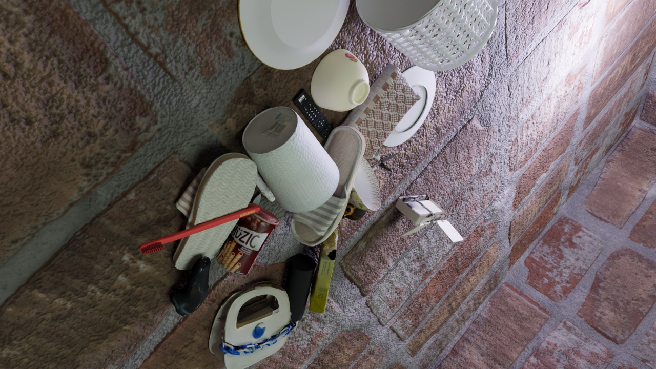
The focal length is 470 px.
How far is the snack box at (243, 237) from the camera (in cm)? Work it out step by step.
Edges: (266, 209), (228, 270)
Real size across the line of sight ≈ 13.6 cm
Size in the image = √((266 − 228)² + (270 − 209)²) = 72 px
Distance from the camera = focal length × real size / size in the image = 470 × 13.6 / 72 = 88.8 cm
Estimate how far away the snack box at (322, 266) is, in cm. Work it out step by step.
Edges: (334, 230), (317, 313)
Real size across the line of sight ≈ 20.7 cm
Size in the image = √((334 − 317)² + (313 − 230)²) = 85 px
Distance from the camera = focal length × real size / size in the image = 470 × 20.7 / 85 = 114.5 cm
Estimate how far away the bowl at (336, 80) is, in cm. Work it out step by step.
Edges: (339, 48), (339, 111)
Real size across the line of sight ≈ 11.8 cm
Size in the image = 111 − 48 = 63 px
Distance from the camera = focal length × real size / size in the image = 470 × 11.8 / 63 = 88.0 cm
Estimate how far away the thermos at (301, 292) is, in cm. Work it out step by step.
Edges: (306, 255), (291, 322)
Real size across the line of sight ≈ 17.1 cm
Size in the image = √((306 − 291)² + (322 − 255)²) = 69 px
Distance from the camera = focal length × real size / size in the image = 470 × 17.1 / 69 = 116.5 cm
